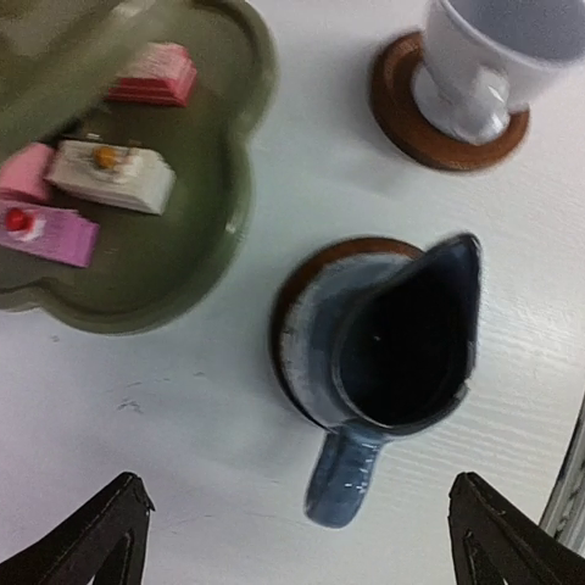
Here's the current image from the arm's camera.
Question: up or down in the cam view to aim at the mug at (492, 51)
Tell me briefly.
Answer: Up, as the camera sees it.

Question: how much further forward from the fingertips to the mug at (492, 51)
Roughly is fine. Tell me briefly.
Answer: Close to 4 in.

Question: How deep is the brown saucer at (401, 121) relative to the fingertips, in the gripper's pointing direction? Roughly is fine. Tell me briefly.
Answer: Still 7 in.

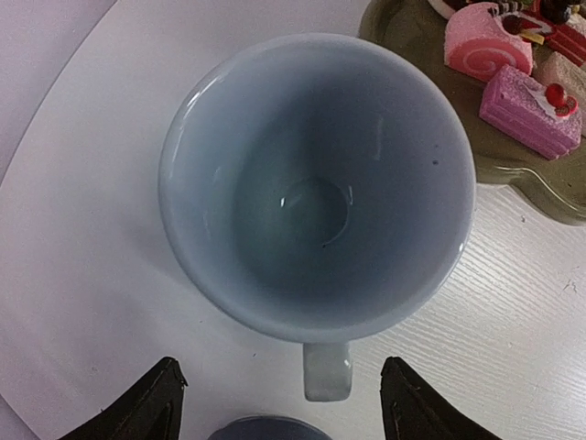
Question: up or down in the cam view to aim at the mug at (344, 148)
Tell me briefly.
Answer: Up, as the camera sees it.

